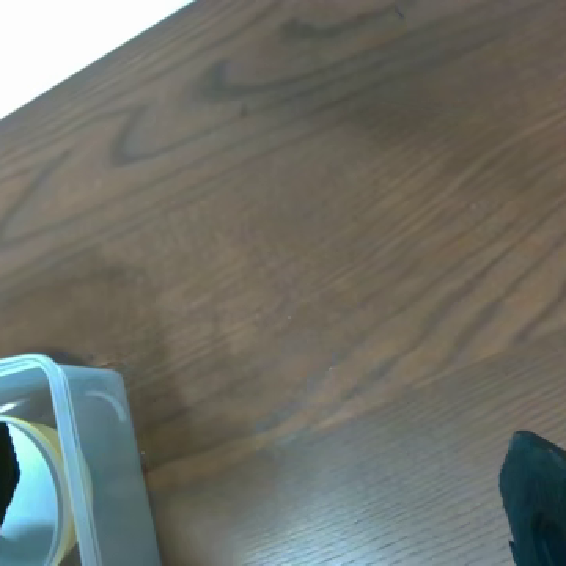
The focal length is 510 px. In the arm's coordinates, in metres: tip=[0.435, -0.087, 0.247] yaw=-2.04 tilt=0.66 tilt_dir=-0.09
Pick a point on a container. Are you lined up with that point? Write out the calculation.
Container: pixel (58, 400)
Spot straight below the gripper: (359, 402)
Offset right in the picture ≈ -0.159 m
Offset up in the picture ≈ 0.002 m
Picture right, in the arm's axes = (cos(yaw), sin(yaw)) = (cos(-2.04), sin(-2.04)) = (-0.452, -0.892)
Picture up, in the arm's axes = (-sin(yaw), cos(yaw)) = (0.892, -0.452)
Move = offset right × picture right + offset up × picture up = -0.159 × (-0.452, -0.892) + 0.002 × (0.892, -0.452) = (0.074, 0.141) m
New position = tip + move = (0.435, -0.087) + (0.074, 0.141) = (0.509, 0.054) m
Length of the move = √(0.074² + 0.141²) = 0.159 m
Lined up (within 0.02 m)? 0.159 ≥ 0.02, so no
